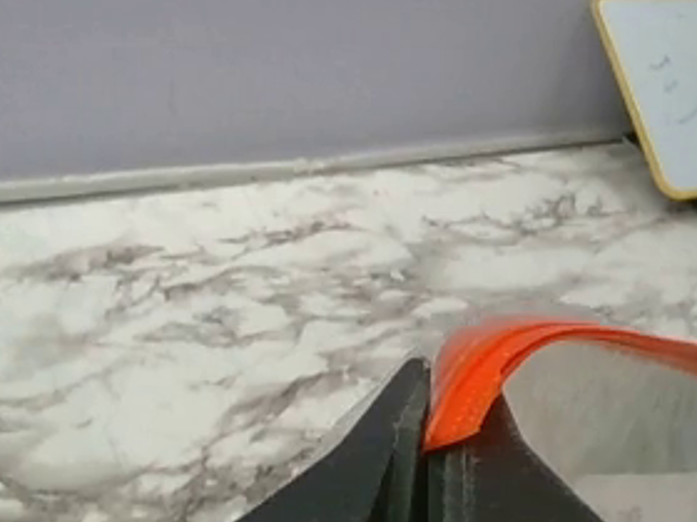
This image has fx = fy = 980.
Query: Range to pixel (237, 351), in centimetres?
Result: 65 centimetres
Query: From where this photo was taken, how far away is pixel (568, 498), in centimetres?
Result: 9 centimetres
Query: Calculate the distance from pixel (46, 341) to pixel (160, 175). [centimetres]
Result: 21 centimetres
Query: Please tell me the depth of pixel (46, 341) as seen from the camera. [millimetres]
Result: 639 millimetres
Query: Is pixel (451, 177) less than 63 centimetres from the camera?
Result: no
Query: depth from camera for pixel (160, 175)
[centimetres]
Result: 81 centimetres
